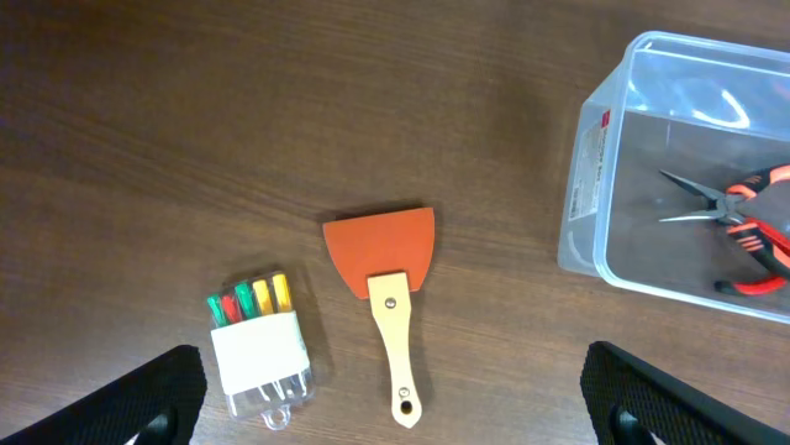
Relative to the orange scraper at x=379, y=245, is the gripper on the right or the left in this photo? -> right
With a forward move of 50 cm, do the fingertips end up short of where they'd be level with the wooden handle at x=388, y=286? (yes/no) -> no
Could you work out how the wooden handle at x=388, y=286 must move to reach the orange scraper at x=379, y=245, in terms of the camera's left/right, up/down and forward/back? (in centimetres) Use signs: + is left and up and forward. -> [0.8, 3.5, 0.7]
